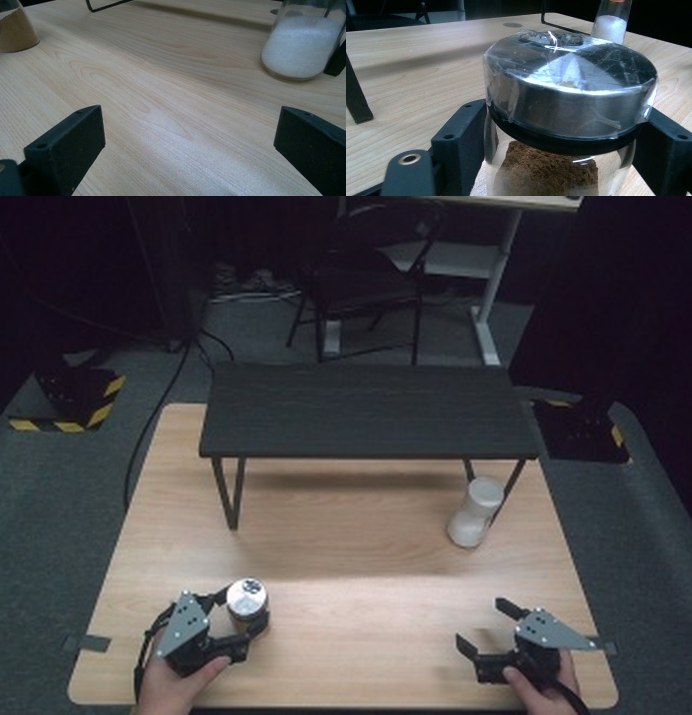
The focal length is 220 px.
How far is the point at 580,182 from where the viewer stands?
0.065 meters

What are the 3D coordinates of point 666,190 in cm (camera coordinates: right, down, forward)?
(4.9, 3.1, 6.9)

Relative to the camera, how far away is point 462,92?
0.999 ft

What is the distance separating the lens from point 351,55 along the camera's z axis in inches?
15.54

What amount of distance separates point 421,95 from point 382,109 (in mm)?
48

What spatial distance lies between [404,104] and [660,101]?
0.354m

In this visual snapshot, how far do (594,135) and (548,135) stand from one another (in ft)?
0.042

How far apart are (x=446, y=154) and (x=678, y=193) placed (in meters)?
0.077

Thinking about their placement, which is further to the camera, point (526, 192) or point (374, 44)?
point (374, 44)

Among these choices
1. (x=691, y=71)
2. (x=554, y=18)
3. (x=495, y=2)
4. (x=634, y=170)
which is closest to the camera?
(x=634, y=170)

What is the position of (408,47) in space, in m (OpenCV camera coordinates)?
(-0.220, -0.101, 0.446)

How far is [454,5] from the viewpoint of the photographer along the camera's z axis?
1787 millimetres

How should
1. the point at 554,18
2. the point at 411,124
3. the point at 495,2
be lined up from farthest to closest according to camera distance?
the point at 495,2, the point at 554,18, the point at 411,124

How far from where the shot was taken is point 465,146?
0.073 metres

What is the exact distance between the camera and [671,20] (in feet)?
3.097

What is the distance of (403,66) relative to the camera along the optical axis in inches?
14.44

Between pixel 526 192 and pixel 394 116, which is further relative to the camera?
pixel 394 116

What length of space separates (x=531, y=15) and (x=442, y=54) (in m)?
0.522

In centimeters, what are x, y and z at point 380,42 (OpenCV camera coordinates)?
(-28.5, -11.4, 46.2)

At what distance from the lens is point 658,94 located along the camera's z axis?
0.330 meters

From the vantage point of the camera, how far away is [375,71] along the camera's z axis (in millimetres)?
344

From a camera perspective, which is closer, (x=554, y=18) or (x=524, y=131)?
(x=524, y=131)
